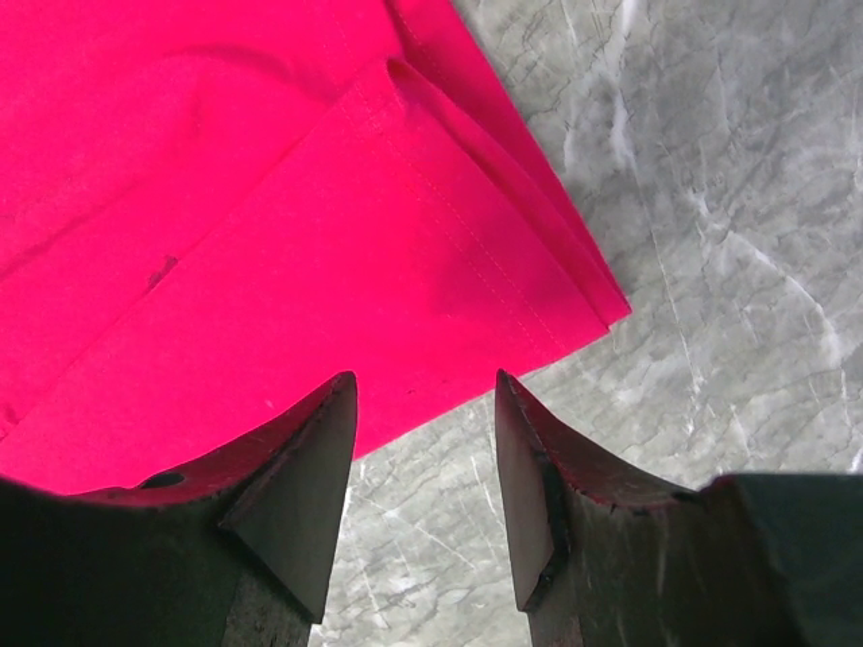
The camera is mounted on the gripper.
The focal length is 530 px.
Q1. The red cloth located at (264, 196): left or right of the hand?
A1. left

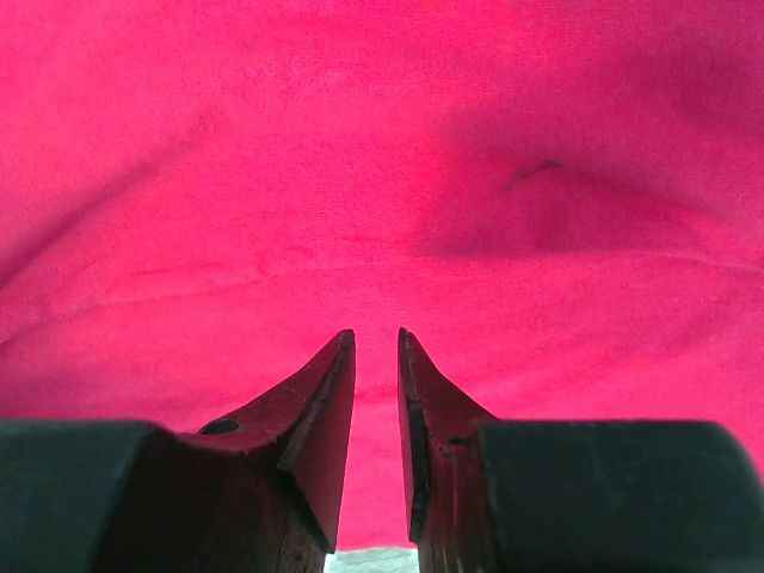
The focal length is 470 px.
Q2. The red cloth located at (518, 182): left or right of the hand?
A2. right

